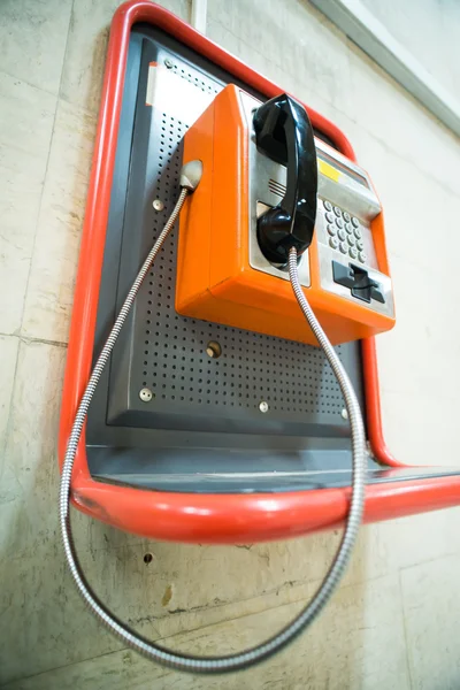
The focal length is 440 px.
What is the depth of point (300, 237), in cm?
45.7
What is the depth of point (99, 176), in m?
0.543
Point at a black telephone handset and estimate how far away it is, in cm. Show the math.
Location: (300, 181)
Opposite edges: (285, 93), (286, 262)
Span in pixels = √((286 − 285)² + (262 − 93)²) = 169 px
Real span ≈ 18.2 cm
Distance from the camera = focal length × real span ÷ span in pixels = 440 × 18.2 ÷ 169 = 47.4 cm
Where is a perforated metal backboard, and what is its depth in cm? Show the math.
Location: (181, 339)
Opposite edges: (132, 32), (232, 464)
Span in pixels = √((232 − 132)² + (464 − 32)²) = 443 px
Real span ≈ 59.4 cm
Distance from the camera = focal length × real span ÷ span in pixels = 440 × 59.4 ÷ 443 = 59.0 cm
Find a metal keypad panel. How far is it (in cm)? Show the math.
Location: (344, 231)
Opposite edges: (323, 199), (363, 262)
Span in pixels = √((363 − 323)² + (262 − 199)²) = 75 px
Real span ≈ 10.2 cm
Distance from the camera = focal length × real span ÷ span in pixels = 440 × 10.2 ÷ 75 = 59.8 cm
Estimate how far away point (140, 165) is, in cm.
59.0
